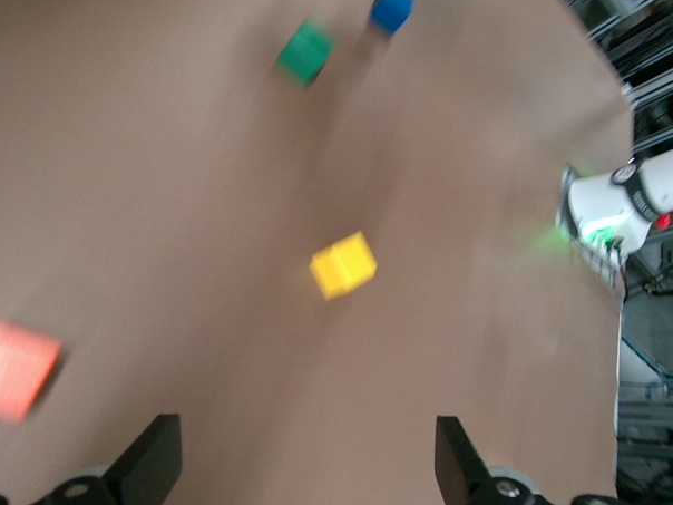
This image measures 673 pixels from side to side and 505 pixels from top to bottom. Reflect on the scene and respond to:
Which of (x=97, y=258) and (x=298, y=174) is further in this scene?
(x=298, y=174)

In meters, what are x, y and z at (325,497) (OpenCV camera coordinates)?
(-0.012, 0.265, 0.459)

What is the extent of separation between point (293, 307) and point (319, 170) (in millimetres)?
191

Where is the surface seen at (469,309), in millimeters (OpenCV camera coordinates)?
(207, 89, 669)

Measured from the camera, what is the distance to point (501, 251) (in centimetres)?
75.9

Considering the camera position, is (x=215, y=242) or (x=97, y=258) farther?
(x=215, y=242)

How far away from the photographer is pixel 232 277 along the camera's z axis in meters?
0.470

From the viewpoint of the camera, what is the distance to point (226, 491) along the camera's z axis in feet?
1.336

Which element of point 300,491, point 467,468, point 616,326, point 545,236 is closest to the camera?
point 467,468

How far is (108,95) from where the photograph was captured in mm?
448

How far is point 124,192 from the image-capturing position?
1.416 feet

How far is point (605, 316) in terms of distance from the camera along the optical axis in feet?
2.974

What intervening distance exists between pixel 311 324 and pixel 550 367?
486mm

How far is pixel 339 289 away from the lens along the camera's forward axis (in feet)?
1.693

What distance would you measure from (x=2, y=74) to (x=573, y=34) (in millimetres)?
1372

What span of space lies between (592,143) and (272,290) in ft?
3.307

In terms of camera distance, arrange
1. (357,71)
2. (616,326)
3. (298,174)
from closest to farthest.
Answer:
1. (298,174)
2. (357,71)
3. (616,326)

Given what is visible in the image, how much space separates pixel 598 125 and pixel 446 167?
0.706 meters

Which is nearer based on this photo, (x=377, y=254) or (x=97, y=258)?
(x=97, y=258)

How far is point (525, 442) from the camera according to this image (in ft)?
2.161

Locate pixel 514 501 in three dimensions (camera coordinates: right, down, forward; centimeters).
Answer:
(4.1, 5.8, 9.8)

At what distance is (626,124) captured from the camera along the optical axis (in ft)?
4.220

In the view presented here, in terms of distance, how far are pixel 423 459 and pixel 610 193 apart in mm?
691
